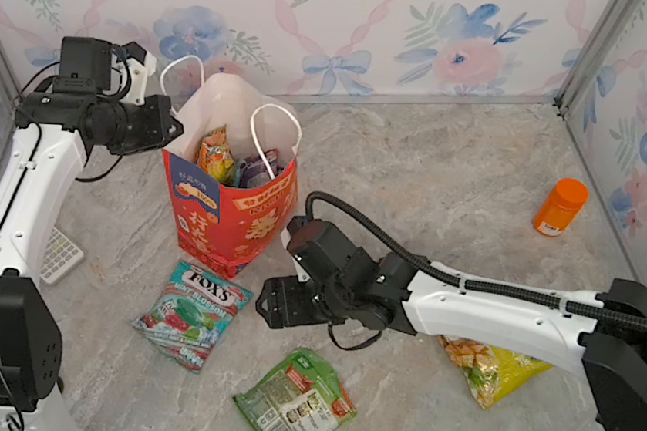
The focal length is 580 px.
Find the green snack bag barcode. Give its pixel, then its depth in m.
(299, 403), 0.829 m
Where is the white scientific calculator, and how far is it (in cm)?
(61, 255), 97.9 cm
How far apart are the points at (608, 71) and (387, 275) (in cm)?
81.2
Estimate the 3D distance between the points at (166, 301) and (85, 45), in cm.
43.7
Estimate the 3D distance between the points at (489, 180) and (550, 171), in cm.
12.8
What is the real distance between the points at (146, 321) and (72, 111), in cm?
41.9
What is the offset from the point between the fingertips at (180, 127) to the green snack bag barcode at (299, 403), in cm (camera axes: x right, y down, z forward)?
17.5, 39.9, -2.9
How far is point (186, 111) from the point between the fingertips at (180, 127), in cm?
2.7
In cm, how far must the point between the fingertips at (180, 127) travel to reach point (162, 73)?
9.6
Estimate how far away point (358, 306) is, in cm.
63.8
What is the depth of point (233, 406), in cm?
83.3
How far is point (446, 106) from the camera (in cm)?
122.7
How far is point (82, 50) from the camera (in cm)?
66.2
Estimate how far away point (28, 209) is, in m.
0.517
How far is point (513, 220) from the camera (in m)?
1.047
